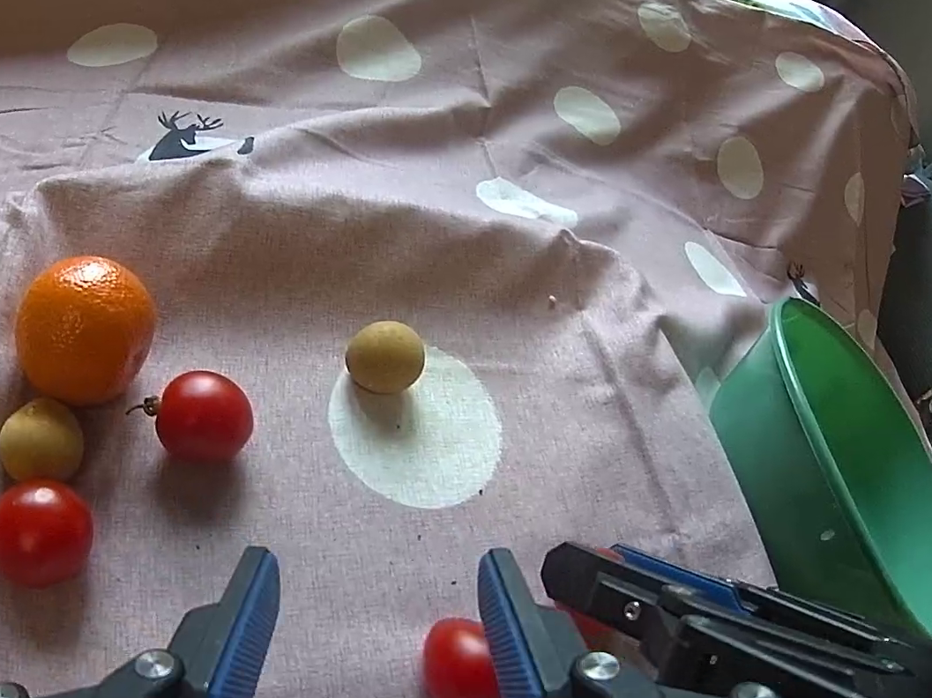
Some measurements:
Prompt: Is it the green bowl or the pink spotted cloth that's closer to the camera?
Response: It looks like the green bowl is nearer.

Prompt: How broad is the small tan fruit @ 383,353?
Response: I'd say 1.1 inches.

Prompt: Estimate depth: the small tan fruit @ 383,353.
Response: Around 7.4 inches.

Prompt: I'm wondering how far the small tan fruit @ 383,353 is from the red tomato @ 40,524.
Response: About 4.8 inches, straight-line.

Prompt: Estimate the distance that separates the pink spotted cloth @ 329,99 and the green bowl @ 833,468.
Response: Around 13.4 inches, point to point.

